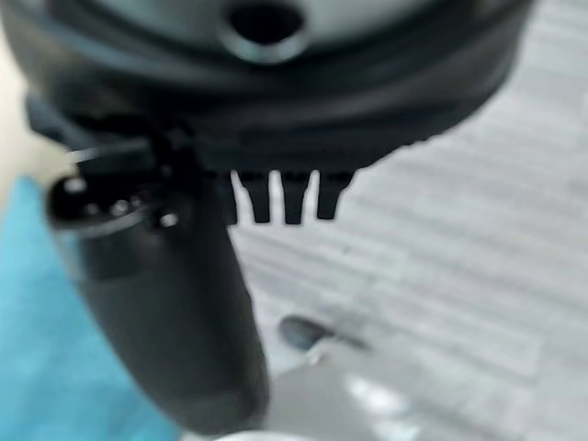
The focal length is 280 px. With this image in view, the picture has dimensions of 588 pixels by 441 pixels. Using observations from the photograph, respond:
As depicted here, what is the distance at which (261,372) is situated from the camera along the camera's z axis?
104mm

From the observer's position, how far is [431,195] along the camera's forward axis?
0.639 meters

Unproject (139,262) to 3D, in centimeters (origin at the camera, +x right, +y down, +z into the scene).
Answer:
(-3.6, 0.8, 6.5)

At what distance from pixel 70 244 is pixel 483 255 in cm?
69.9

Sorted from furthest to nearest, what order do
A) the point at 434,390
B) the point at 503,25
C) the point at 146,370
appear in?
the point at 434,390 → the point at 146,370 → the point at 503,25

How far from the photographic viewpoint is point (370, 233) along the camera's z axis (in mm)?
633

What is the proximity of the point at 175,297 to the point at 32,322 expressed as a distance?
403 millimetres

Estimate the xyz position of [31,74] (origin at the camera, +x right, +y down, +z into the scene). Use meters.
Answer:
(-0.048, -0.028, 0.050)

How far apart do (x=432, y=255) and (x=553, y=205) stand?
0.941 feet

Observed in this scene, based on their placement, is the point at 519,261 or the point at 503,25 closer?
the point at 503,25

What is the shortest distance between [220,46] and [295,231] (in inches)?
24.37

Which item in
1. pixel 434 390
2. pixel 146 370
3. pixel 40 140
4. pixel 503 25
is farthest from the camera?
pixel 434 390

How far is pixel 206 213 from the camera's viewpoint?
75 mm

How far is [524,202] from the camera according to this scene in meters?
0.608

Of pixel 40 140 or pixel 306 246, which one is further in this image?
pixel 306 246

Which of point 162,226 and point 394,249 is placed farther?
point 394,249

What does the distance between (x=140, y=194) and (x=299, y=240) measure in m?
0.594

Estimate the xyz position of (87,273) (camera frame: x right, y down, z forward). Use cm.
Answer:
(-4.7, 1.0, 6.3)

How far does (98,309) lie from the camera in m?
0.069

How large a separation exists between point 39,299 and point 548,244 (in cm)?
88.6

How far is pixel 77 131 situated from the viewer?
0.059 metres

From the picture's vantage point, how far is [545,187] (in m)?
0.611

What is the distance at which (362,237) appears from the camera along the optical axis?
63.4 centimetres
